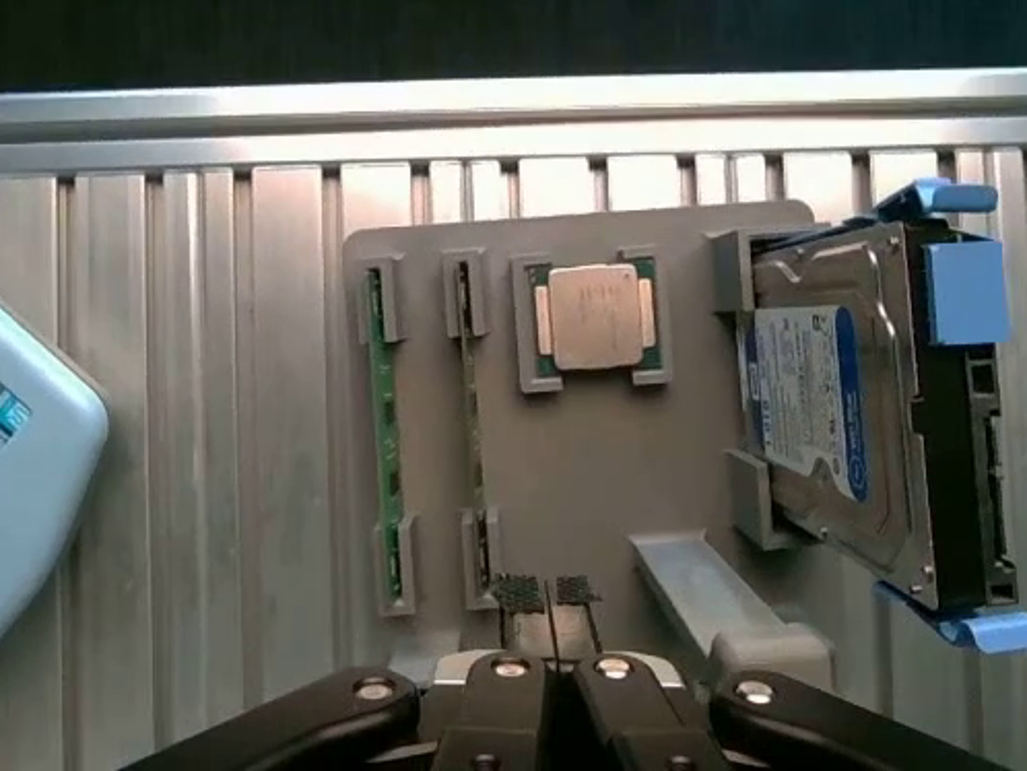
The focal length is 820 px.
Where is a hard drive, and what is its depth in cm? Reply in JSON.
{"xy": [871, 419], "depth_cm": 23.2}
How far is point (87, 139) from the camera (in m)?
0.365
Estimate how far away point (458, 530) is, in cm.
34.9
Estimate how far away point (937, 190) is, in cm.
20.1
